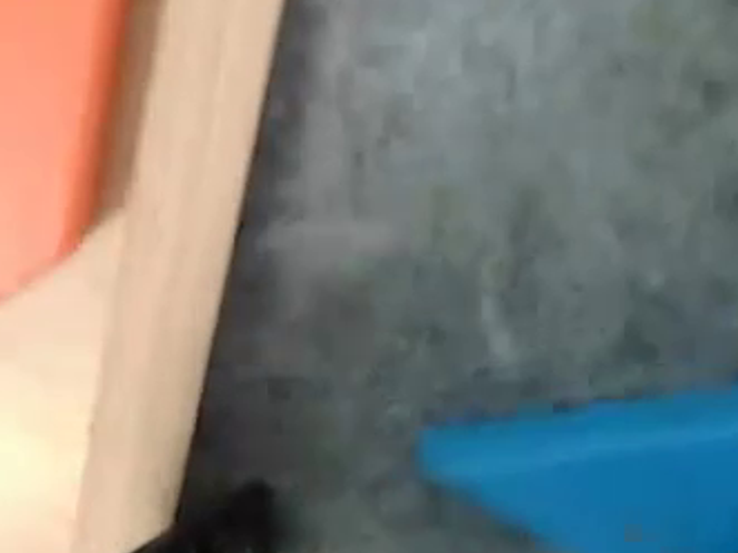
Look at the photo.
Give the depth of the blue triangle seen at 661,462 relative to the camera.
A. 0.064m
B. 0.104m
B
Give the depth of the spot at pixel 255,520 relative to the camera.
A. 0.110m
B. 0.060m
A
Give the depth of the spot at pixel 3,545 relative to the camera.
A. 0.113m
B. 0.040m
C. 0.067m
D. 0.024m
A
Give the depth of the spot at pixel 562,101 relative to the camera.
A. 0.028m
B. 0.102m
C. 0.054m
B
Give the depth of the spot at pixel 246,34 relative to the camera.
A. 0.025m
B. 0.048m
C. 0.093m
C
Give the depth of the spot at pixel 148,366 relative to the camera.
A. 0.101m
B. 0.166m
A
